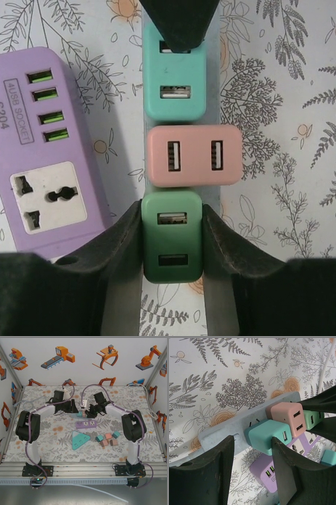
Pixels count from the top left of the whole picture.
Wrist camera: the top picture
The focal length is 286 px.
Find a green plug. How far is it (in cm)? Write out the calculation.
Location: (172, 246)
Edge pixels: (171, 190), (172, 282)
Apparent size = sqrt((172 - 171)**2 + (282 - 190)**2) = 92 px
Actual size ~ 3.9 cm
Depth = focal length * actual size / apparent size = 286 * 3.9 / 92 = 12.1 cm
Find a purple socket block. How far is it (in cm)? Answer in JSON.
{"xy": [37, 152], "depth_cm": 15.1}
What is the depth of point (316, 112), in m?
0.20
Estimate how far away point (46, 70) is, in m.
0.15
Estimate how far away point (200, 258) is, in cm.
8.1
